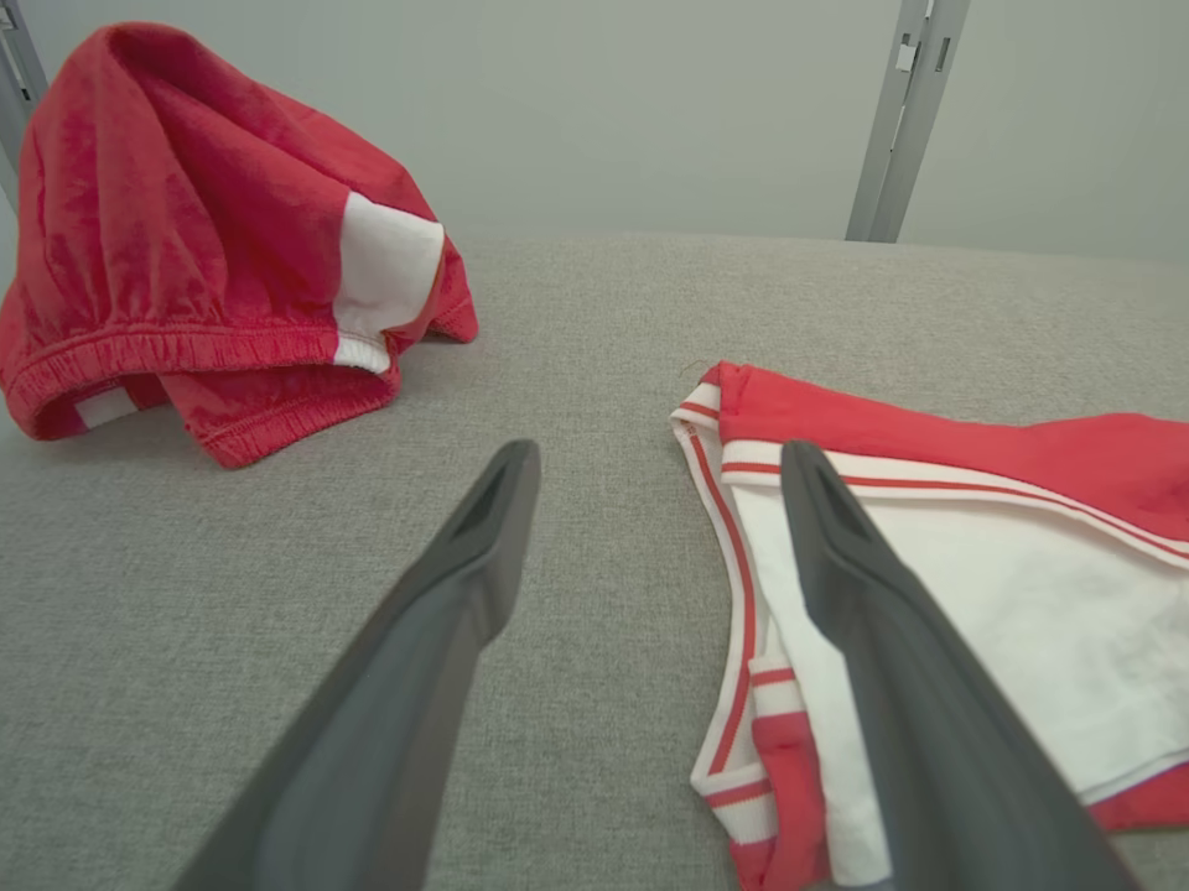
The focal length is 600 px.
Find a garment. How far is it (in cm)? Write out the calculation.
Location: (240, 267)
Edges: (216, 458), (271, 91)
Size in pixels = √((271 - 216)² + (458 - 91)²) = 371 px
True size ≈ 14.2 cm
Distance = focal length × true size / size in pixels = 600 × 14.2 / 371 = 23.0 cm
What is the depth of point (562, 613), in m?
0.203
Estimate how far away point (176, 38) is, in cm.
18.9
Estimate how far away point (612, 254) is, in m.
0.427
